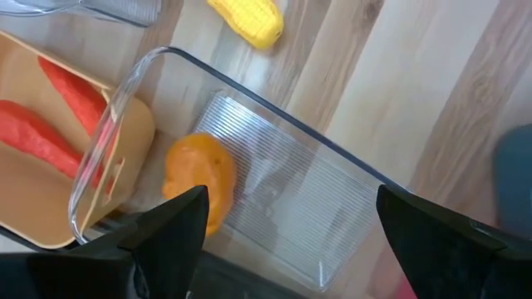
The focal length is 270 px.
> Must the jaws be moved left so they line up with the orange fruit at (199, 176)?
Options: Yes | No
Yes
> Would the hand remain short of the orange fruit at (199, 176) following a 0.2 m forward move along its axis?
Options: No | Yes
No
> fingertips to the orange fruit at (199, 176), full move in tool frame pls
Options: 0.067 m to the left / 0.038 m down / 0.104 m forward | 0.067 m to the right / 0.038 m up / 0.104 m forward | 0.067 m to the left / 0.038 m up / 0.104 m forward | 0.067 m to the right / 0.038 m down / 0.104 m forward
0.067 m to the left / 0.038 m down / 0.104 m forward
